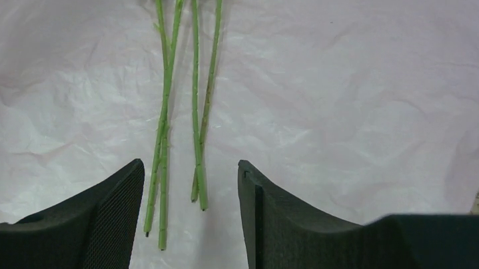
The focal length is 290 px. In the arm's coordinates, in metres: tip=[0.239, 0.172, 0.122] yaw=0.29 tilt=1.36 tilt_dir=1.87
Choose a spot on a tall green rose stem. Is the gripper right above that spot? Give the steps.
Tall green rose stem: at (198, 190)
Going straight down, the gripper lands at: (201, 211)
Offset right in the image ≈ -0.002 m
Offset up in the image ≈ 0.017 m
Image right, in the arm's axes = (cos(yaw), sin(yaw)) = (cos(0.29), sin(0.29)) = (0.958, 0.286)
Image up, in the arm's axes = (-sin(yaw), cos(yaw)) = (-0.286, 0.958)
Move = offset right × image right + offset up × image up = -0.002 × (0.958, 0.286) + 0.017 × (-0.286, 0.958) = (-0.007, 0.016) m
Target = tip + move = (0.239, 0.172) + (-0.007, 0.016) = (0.232, 0.188) m
Length of the move = √((-0.007)² + 0.016²) = 0.017 m
Lined up (within 0.02 m)? 0.017 < 0.02, so yes
